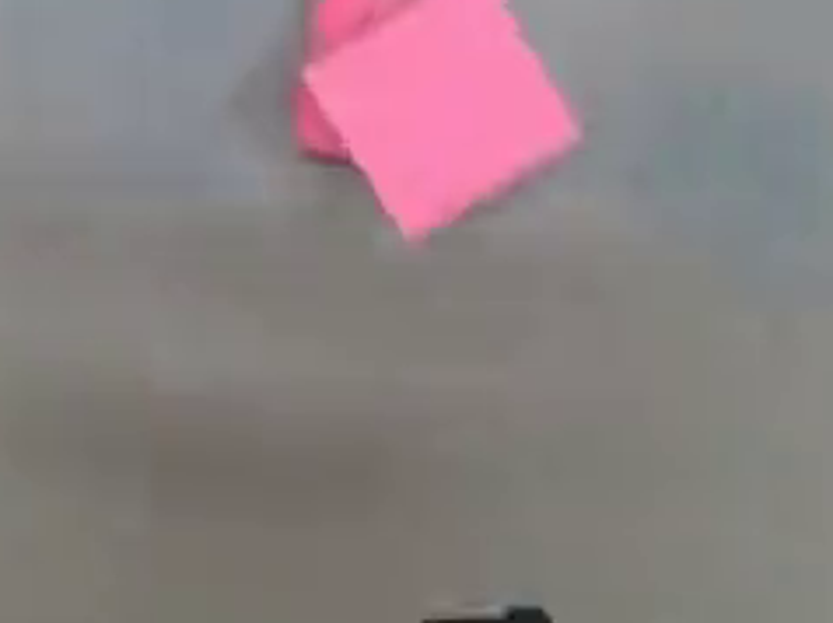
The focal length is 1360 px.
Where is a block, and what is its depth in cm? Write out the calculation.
Location: (442, 110)
Edge pixels: (383, 10), (499, 194)
Size in pixels = √((499 − 383)² + (194 − 10)²) = 218 px
True size ≈ 6.3 cm
Distance = focal length × true size ÷ size in pixels = 1360 × 6.3 ÷ 218 = 39.3 cm
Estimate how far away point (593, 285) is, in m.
0.52
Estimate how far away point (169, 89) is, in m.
0.51
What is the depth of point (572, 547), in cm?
53.7
